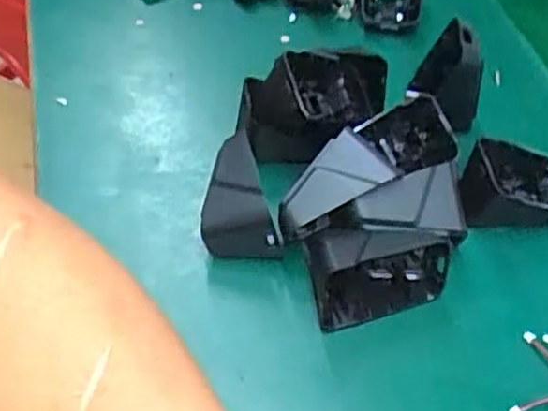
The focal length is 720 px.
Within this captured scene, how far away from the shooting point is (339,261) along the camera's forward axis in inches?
14.03

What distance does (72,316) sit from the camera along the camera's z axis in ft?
0.931

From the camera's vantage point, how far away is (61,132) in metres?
0.450

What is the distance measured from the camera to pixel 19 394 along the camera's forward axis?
0.271 metres

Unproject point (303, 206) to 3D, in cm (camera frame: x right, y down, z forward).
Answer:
(1.5, 0.0, 37.1)

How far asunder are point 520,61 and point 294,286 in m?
0.227

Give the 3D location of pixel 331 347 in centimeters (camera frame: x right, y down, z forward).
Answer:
(2.9, 7.2, 36.9)

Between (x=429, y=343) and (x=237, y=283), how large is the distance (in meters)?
0.105

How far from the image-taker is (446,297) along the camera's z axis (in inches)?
15.24

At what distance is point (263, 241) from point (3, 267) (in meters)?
0.146

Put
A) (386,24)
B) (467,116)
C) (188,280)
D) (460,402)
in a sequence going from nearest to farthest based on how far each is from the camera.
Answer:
1. (460,402)
2. (188,280)
3. (467,116)
4. (386,24)

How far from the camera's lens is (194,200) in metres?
0.417

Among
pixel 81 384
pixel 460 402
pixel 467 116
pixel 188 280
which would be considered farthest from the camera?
pixel 467 116

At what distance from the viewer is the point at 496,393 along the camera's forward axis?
14.06 inches

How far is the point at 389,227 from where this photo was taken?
378mm

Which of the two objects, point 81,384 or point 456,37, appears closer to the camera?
point 81,384

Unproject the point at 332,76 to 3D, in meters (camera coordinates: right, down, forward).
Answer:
(0.034, -0.077, 0.427)

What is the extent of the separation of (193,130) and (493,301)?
202mm

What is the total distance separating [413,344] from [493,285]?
6.0 cm

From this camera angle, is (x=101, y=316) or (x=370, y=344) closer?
(x=101, y=316)

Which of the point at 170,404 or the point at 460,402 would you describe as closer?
the point at 170,404

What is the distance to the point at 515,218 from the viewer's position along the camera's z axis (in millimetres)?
418

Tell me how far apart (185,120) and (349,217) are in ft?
0.453
